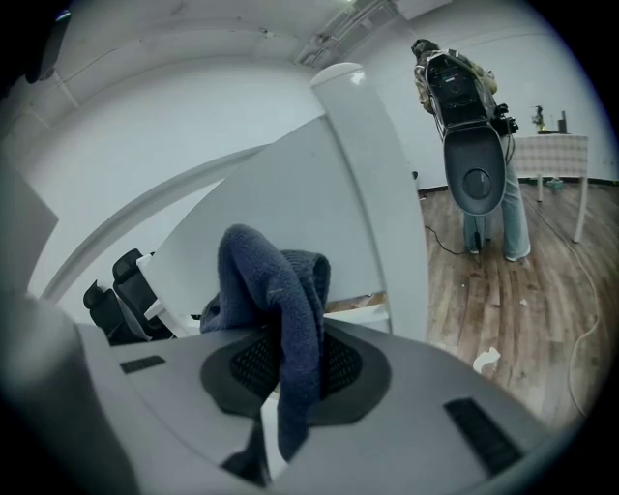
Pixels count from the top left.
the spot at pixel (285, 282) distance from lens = 2 inches
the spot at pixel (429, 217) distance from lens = 55 inches
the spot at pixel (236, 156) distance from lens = 47 inches
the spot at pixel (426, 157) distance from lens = 68 inches
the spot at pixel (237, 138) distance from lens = 45 inches
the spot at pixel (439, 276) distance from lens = 30 inches
